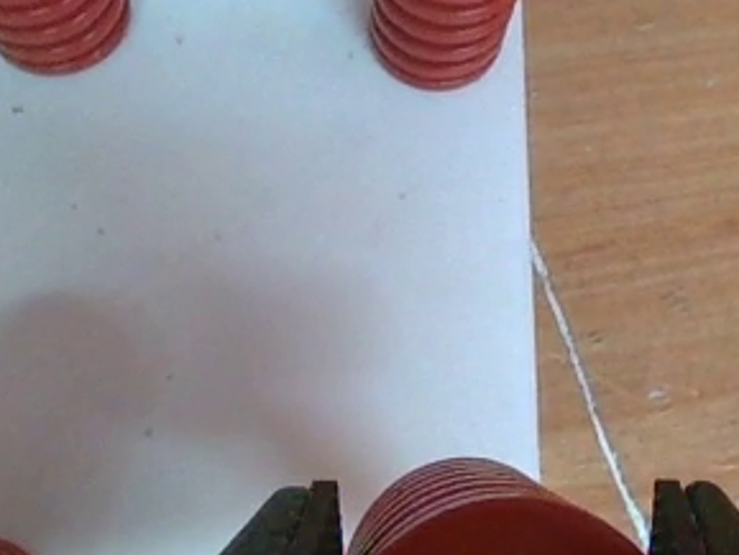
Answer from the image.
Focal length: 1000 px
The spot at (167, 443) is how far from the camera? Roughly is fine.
19 cm
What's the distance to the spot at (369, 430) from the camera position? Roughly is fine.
19 cm
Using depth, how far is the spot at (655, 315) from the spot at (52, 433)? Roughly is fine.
12 cm
